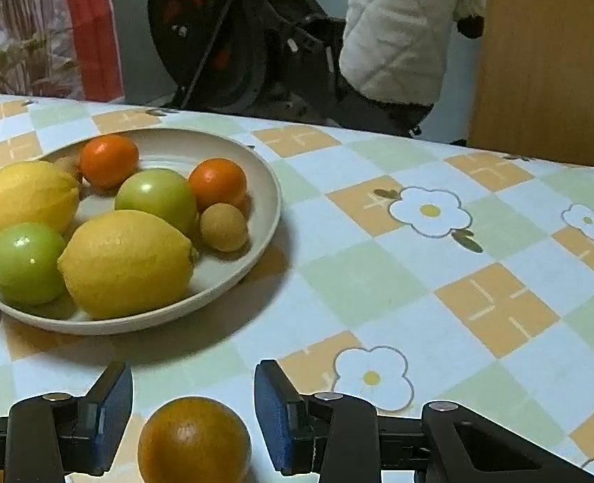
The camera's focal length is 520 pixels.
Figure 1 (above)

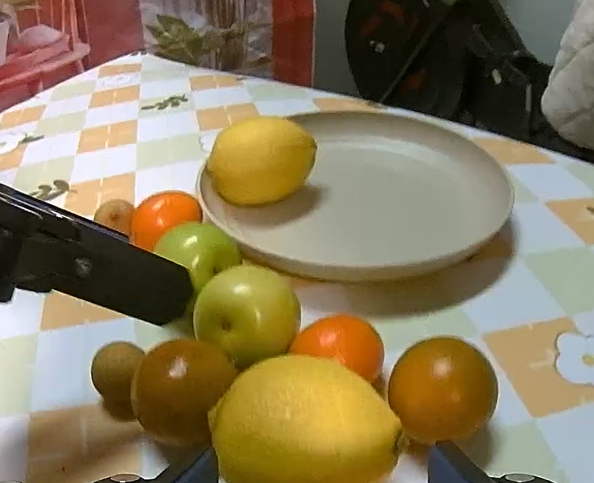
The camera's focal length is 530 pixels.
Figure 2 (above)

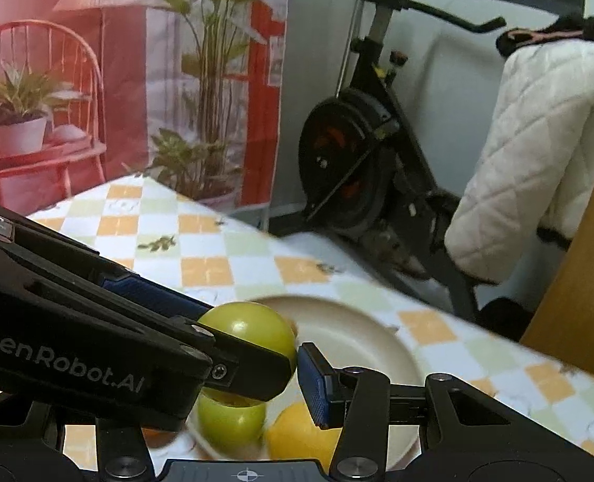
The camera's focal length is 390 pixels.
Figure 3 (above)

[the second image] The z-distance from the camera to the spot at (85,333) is 26.6 centimeters.
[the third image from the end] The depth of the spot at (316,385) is 23.9 centimeters.
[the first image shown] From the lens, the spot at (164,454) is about 17.0 centimeters away.
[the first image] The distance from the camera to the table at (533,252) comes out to 31.6 centimeters.
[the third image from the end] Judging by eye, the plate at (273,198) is 31.1 centimeters from the camera.
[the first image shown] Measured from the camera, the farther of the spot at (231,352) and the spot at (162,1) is the spot at (162,1).
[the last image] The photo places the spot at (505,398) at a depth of 31.9 centimeters.
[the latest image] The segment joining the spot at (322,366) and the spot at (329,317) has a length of 25.0 centimeters.
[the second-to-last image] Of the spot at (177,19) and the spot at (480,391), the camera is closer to the spot at (480,391).
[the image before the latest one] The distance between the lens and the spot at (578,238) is 31.9 centimeters.
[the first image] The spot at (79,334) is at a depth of 25.8 centimeters.
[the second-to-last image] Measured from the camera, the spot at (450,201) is 33.9 centimeters away.
